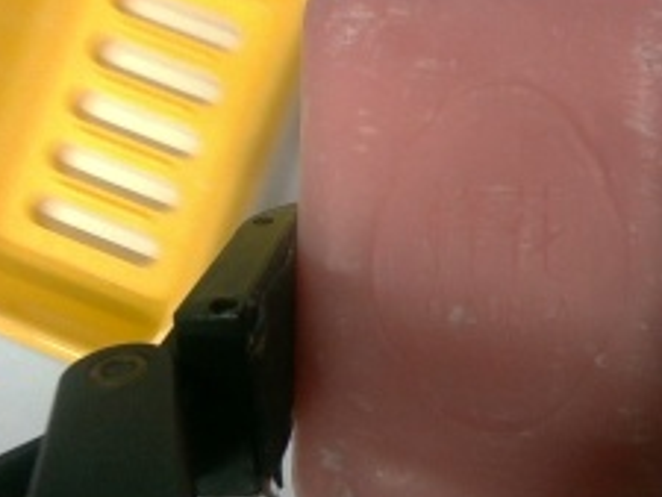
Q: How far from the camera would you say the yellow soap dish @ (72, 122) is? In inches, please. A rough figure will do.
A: Roughly 8 in
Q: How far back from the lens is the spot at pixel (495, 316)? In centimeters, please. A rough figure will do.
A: Roughly 7 cm
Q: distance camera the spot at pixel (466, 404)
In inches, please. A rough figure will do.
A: Roughly 3 in
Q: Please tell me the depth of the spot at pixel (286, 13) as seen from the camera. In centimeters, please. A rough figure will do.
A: Roughly 18 cm
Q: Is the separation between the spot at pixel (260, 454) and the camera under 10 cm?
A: Yes
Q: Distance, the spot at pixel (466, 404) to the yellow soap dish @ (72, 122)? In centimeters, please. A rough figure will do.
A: Roughly 17 cm
